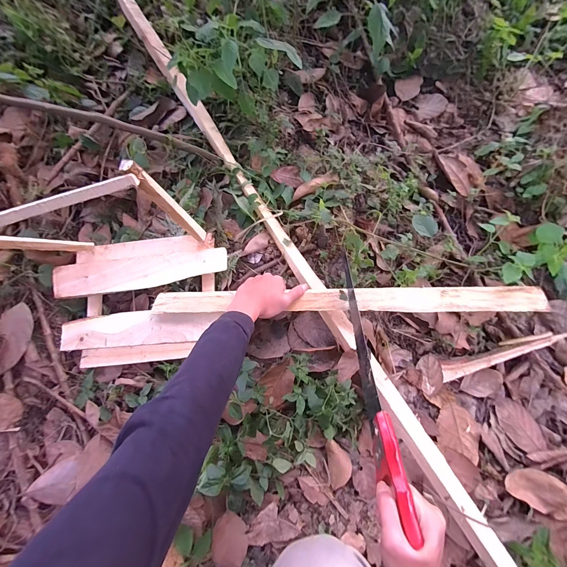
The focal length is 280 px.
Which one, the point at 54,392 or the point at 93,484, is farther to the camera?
the point at 54,392

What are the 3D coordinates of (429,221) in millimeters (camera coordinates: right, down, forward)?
(327, -138, 637)

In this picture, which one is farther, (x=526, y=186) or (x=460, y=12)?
(x=460, y=12)

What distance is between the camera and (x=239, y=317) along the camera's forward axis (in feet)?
1.46

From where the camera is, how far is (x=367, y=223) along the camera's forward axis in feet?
2.14

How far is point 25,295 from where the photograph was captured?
58.9 centimetres

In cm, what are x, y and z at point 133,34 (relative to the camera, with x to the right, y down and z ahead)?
(-41.1, -68.1, 77.8)

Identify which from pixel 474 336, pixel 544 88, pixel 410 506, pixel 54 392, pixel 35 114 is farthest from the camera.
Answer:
pixel 544 88

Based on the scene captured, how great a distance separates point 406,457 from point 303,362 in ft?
0.92

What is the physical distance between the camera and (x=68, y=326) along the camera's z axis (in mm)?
580

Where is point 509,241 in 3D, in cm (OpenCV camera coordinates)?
(55.2, -10.3, 69.7)

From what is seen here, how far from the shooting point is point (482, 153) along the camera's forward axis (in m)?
0.75

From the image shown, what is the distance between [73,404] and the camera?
0.55m

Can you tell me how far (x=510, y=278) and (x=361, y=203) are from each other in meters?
0.33

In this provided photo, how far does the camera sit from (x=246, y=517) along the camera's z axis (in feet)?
1.74

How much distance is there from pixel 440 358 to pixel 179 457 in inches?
22.82

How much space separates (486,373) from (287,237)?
529 mm

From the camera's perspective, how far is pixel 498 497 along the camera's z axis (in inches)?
21.35

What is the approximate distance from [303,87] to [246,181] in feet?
1.12

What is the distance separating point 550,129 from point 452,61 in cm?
31.8

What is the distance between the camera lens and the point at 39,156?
0.68 metres

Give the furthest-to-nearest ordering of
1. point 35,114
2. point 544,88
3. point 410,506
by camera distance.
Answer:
point 544,88 > point 35,114 > point 410,506

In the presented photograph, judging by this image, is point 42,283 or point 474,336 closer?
point 42,283
